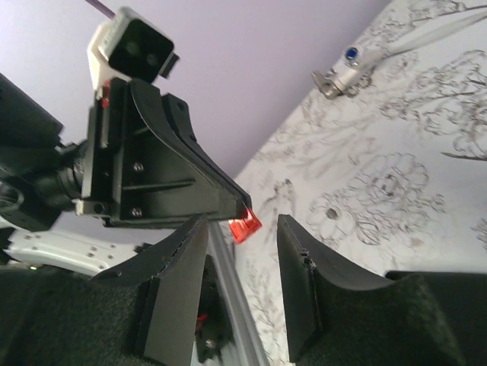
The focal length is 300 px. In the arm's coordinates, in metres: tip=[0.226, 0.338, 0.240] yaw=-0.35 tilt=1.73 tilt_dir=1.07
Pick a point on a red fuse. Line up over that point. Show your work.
Red fuse: pixel (245, 226)
Going straight down, the gripper lands at: (427, 363)
Gap right in the picture ≈ -0.005 m
Gap up in the picture ≈ 0.010 m
Picture right, in the arm's axes = (cos(yaw), sin(yaw)) = (cos(-0.35), sin(-0.35)) = (0.939, -0.343)
Picture up, in the arm's axes = (-sin(yaw), cos(yaw)) = (0.343, 0.939)
Move = gap right × picture right + gap up × picture up = -0.005 × (0.939, -0.343) + 0.010 × (0.343, 0.939) = (-0.001, 0.011) m
Target = tip + move = (0.226, 0.338) + (-0.001, 0.011) = (0.225, 0.349) m
Distance to move = √((-0.001)² + 0.011²) = 0.011 m
Lined up before the move (within 0.02 m)? 0.011 < 0.02, so yes
